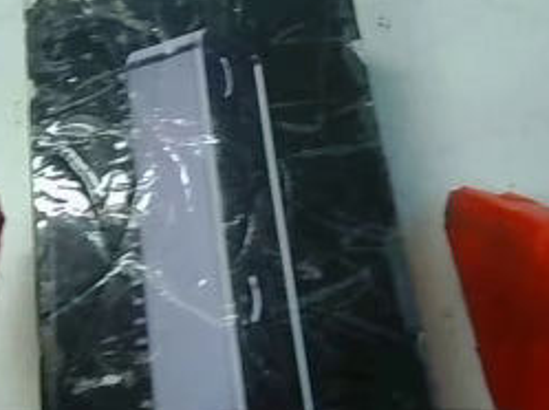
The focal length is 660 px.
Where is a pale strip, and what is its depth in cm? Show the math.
Position in the image: (217, 228)
Opposite edges: (143, 253), (226, 245)
Apparent span = √((226 − 143)² + (253 − 245)²) = 83 px
Physical span ≈ 1.3 cm
Depth = focal length × physical span ÷ apparent span = 660 × 1.3 ÷ 83 = 10.3 cm
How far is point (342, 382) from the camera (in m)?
0.095
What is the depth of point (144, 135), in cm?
11.1
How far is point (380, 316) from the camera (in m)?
0.097
